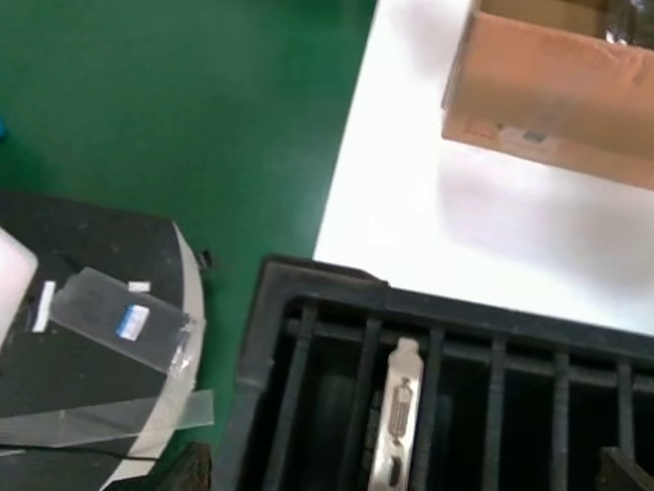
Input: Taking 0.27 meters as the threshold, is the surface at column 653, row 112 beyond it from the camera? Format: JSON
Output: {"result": true}
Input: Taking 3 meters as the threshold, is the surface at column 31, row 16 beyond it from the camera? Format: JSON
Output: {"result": false}
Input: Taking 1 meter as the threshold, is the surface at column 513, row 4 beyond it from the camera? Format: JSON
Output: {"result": false}
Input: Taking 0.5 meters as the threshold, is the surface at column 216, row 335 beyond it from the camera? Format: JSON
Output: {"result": true}
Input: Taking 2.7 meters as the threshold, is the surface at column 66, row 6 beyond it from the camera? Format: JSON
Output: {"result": false}
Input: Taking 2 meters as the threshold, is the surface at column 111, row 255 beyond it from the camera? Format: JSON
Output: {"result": false}
